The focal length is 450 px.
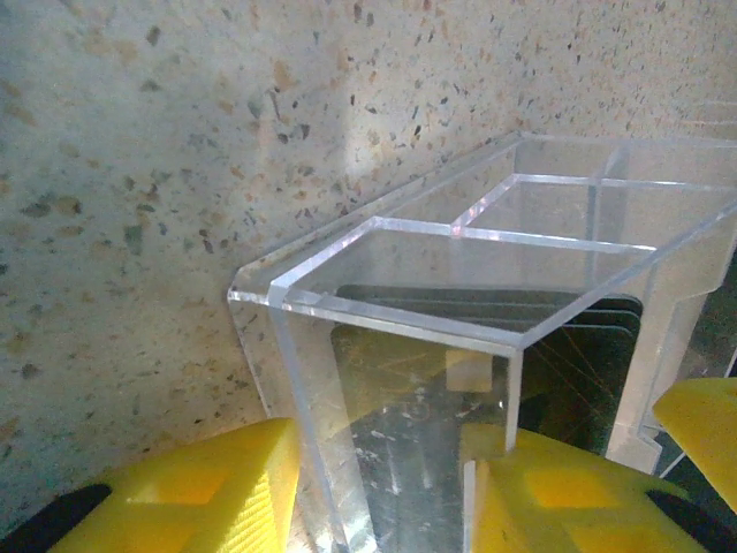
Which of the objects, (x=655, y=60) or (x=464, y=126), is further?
(x=655, y=60)

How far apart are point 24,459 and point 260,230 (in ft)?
0.159

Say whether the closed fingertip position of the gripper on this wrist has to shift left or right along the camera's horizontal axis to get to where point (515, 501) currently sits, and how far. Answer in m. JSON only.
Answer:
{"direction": "right", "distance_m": 0.018}

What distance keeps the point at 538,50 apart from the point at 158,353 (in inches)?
4.77

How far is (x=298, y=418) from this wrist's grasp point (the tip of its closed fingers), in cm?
1.7

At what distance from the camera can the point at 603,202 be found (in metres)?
0.095

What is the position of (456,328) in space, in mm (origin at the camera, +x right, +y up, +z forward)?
(13, -8, 66)

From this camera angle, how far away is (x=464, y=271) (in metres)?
0.082

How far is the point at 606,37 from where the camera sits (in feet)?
0.488

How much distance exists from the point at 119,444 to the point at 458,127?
9.7 cm

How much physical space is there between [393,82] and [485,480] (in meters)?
0.075

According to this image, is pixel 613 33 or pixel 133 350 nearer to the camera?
pixel 133 350

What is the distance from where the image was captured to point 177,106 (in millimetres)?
63

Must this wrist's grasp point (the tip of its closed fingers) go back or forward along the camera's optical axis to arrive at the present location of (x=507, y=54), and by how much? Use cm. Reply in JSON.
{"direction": "forward", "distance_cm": 2.1}

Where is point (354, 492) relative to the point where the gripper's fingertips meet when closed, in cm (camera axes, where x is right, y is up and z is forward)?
(-0.5, -1.5, 0.8)

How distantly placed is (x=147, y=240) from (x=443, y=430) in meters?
0.058

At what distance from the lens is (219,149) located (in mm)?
69

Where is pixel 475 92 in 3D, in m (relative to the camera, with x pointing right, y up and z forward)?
(0.026, 0.045, 0.109)

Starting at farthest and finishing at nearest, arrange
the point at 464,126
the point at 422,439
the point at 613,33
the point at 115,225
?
1. the point at 613,33
2. the point at 464,126
3. the point at 422,439
4. the point at 115,225

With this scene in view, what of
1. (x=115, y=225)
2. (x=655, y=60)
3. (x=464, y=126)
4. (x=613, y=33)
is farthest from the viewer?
(x=655, y=60)

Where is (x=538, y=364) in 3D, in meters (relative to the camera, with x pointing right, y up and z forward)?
(0.031, -0.016, 0.083)

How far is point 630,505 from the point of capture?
58mm

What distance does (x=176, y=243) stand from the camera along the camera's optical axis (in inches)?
2.73

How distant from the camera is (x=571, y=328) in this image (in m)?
0.079

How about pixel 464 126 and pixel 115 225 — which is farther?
pixel 464 126

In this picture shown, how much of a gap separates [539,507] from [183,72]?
0.076m

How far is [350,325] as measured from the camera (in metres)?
0.074
